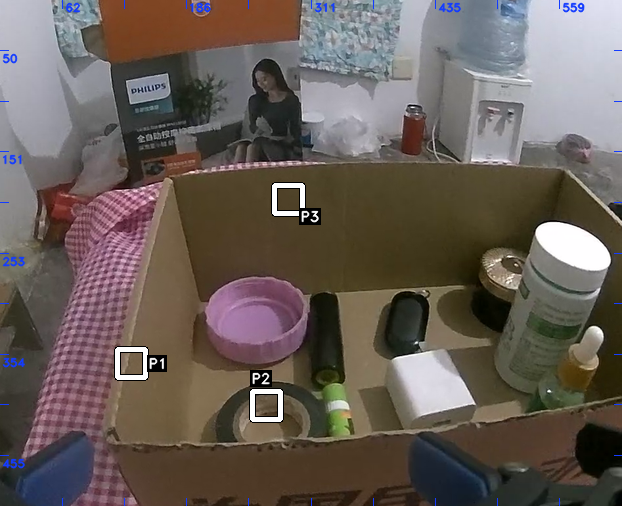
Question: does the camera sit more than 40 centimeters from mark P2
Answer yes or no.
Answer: No.

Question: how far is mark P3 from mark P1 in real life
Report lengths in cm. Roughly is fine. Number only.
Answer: 19

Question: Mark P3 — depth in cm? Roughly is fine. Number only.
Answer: 35

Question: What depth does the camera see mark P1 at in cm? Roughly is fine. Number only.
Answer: 19

